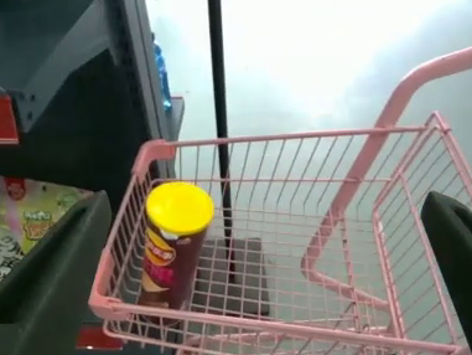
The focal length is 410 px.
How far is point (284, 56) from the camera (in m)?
2.375
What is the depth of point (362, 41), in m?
2.469
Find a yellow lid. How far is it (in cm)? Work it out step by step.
Position in the image: (180, 206)
Edges: (146, 208), (213, 208)
Size in pixels = 213 - 146 = 67 px
Physical size ~ 6.7 cm
Distance = focal length * physical size / size in pixels = 410 * 6.7 / 67 = 41.0 cm
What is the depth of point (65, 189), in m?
0.602
